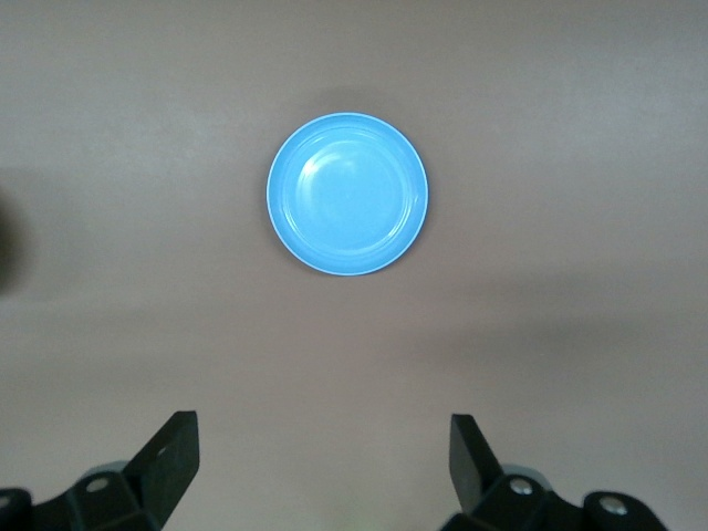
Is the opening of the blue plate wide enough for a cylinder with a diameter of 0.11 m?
yes

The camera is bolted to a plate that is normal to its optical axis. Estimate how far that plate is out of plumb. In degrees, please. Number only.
81

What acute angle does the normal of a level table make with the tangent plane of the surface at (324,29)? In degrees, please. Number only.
90

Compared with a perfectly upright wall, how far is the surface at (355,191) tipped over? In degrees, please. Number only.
89

